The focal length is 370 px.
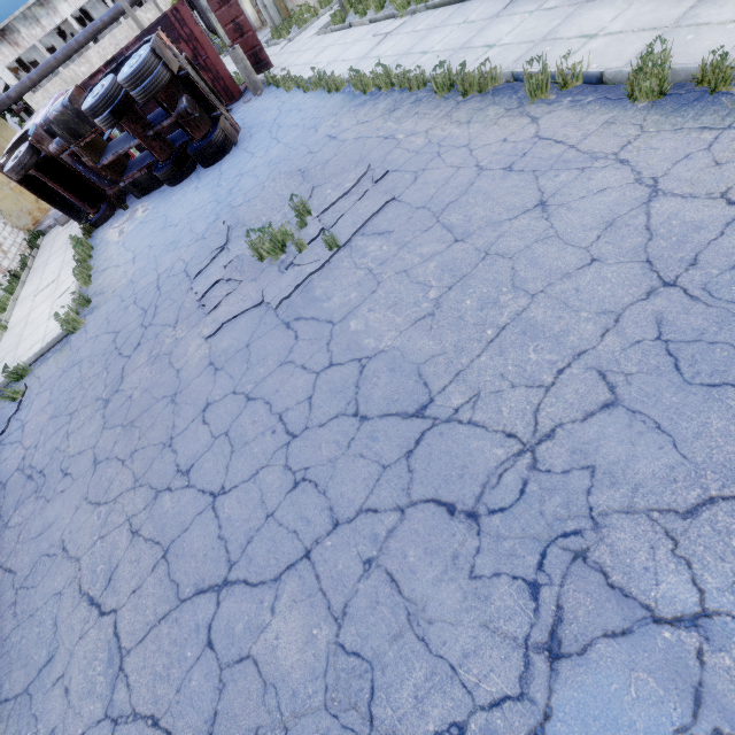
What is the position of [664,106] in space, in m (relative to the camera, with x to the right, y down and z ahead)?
(3.12, -2.74, 3.86)

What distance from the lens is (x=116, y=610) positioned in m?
3.43

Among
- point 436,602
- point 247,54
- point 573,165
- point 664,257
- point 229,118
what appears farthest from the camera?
point 247,54

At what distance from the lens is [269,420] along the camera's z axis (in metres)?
3.91

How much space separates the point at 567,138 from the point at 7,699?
8143 mm

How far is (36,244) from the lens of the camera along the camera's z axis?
663 inches

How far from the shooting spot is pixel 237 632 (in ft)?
9.20

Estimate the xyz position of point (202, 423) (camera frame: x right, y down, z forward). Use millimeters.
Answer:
(-1972, 667, 4398)

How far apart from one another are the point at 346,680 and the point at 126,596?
95.8 inches

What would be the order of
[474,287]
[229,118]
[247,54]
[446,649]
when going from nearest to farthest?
[446,649] → [474,287] → [229,118] → [247,54]

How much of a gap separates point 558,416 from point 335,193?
507 centimetres

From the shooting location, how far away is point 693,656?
1748mm

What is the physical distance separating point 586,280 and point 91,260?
13376 mm

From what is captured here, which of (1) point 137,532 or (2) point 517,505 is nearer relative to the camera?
(2) point 517,505

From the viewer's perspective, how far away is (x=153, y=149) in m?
11.1

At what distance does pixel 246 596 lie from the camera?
2.93m

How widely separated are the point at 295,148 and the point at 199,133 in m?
4.23

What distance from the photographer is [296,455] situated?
3488mm

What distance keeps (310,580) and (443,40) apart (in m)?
10.3

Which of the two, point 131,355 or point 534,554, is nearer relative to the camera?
point 534,554

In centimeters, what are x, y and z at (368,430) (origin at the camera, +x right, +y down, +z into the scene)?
(1, 56, 329)

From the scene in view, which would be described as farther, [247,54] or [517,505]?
[247,54]

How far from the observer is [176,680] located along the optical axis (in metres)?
2.81
